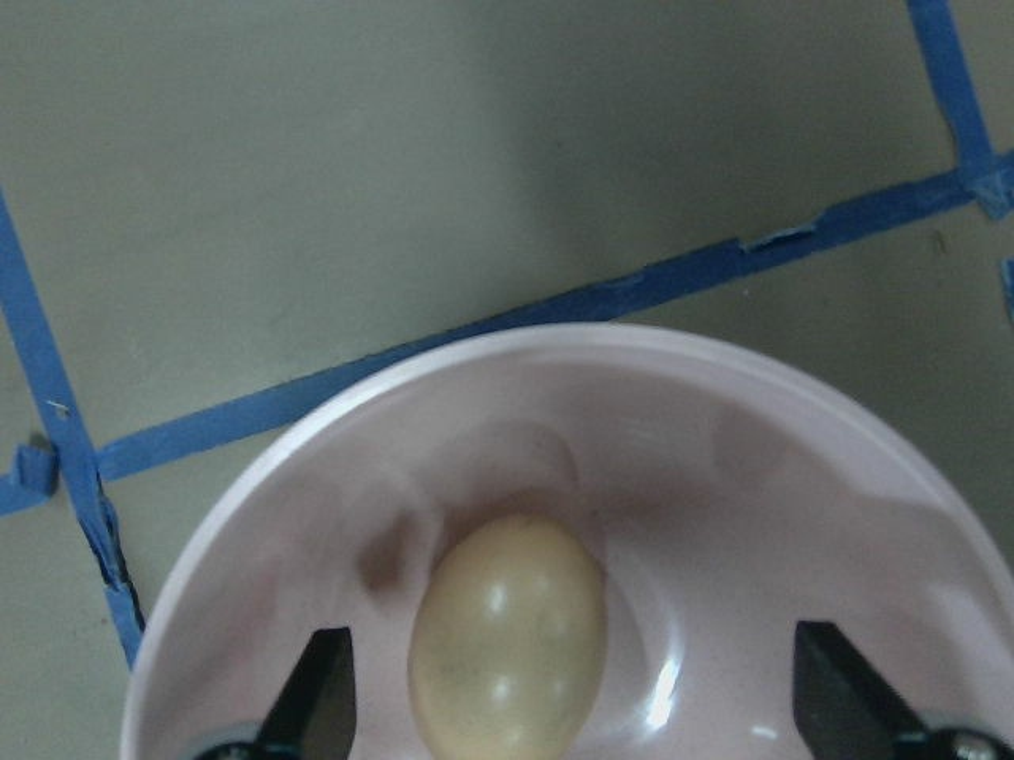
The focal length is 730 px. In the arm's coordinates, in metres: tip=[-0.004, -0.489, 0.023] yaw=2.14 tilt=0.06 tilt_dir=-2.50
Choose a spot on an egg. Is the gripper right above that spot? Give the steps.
Egg: at (509, 634)
Where the gripper would land: (568, 645)
Error right in the image ~ -0.013 m
Error up in the image ~ 0.006 m
Image right, in the arm's axes = (cos(yaw), sin(yaw)) = (cos(2.14), sin(2.14)) = (-0.539, 0.842)
Image up, in the arm's axes = (-sin(yaw), cos(yaw)) = (-0.842, -0.539)
Move = error right * image right + error up * image up = -0.013 * (-0.539, 0.842) + 0.006 * (-0.842, -0.539) = (0.002, -0.014) m
Target = tip + move = (-0.004, -0.489) + (0.002, -0.014) = (-0.002, -0.503) m
Distance to move = sqrt(0.002**2 + (-0.014)**2) = 0.014 m
Lined up (within 0.02 m)? 0.014 < 0.02, so yes
